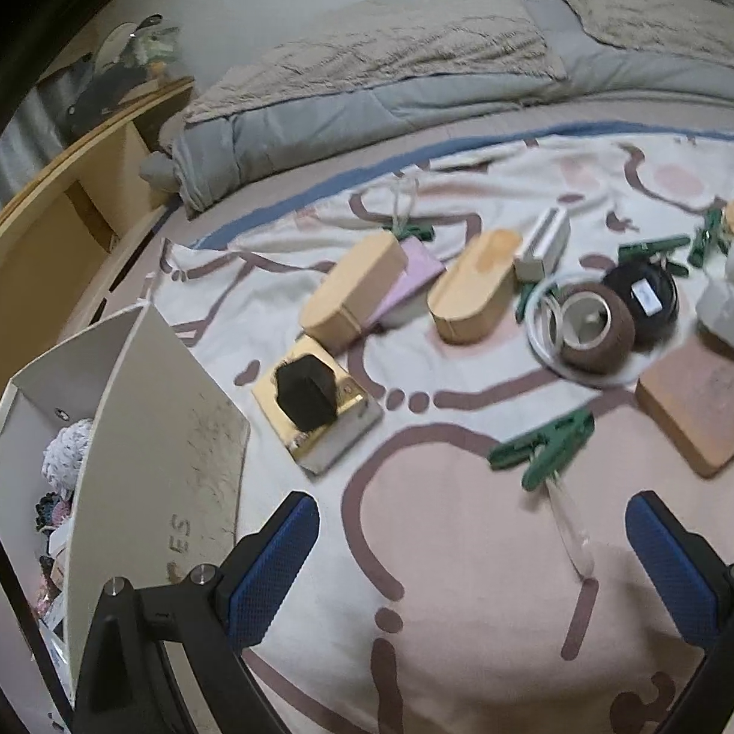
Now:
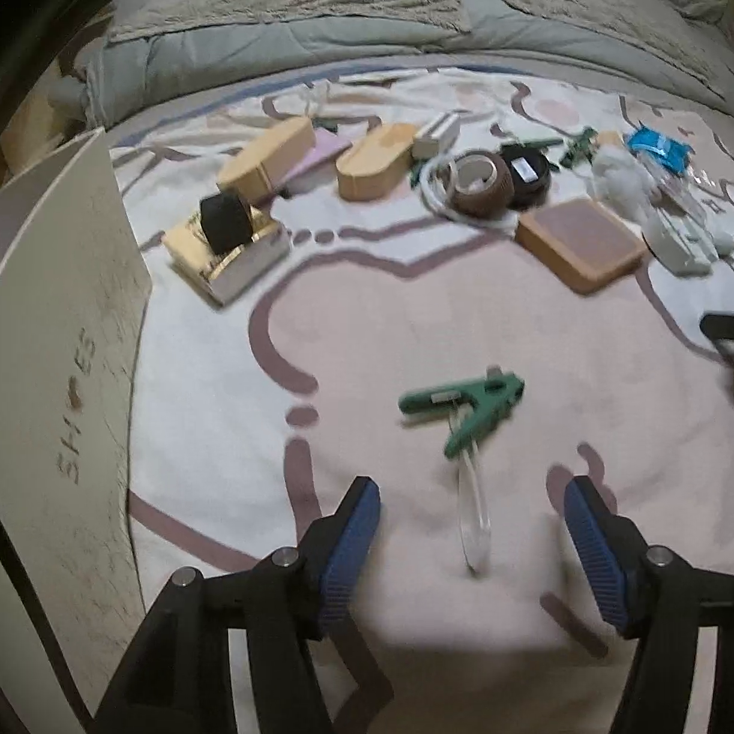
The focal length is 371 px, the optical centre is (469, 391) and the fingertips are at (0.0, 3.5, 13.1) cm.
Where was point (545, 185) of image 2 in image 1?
[673, 311]
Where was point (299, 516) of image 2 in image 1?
[383, 699]
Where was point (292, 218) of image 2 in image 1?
[385, 373]
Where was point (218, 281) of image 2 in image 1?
[306, 456]
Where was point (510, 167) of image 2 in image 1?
[629, 299]
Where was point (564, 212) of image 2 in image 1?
[692, 366]
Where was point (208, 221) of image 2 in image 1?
[285, 398]
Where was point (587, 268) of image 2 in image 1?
[713, 453]
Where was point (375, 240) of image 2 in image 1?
[474, 409]
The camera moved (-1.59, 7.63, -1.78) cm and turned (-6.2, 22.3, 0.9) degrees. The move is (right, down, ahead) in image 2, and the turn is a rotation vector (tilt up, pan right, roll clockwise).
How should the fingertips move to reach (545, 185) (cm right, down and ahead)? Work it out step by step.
Same point in image 1: (673, 311)
Lens distortion: too large to triangulate
Estimated depth: about 21.8 cm
Right of the camera: about 5.2 cm
Down from the camera: about -13.8 cm
Offset = (right, down, depth) - fingertips = (5.2, -13.8, 21.8) - (0.0, 3.5, 13.1) = (5.2, -17.3, 8.7) cm
If I closed now, would that point be between the fingertips? no
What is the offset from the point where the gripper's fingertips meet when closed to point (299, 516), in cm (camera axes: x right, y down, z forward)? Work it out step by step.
Same point in image 1: (383, 699)
Lens distortion: too large to triangulate
Estimated depth: about 12.5 cm
Right of the camera: about -6.5 cm
Down from the camera: about 4.8 cm
Offset = (right, down, depth) - fingertips = (-6.5, 4.8, 12.5) - (0.0, 3.5, 13.1) = (-6.5, 1.3, -0.6) cm
If I closed now, would that point be between the fingertips? no
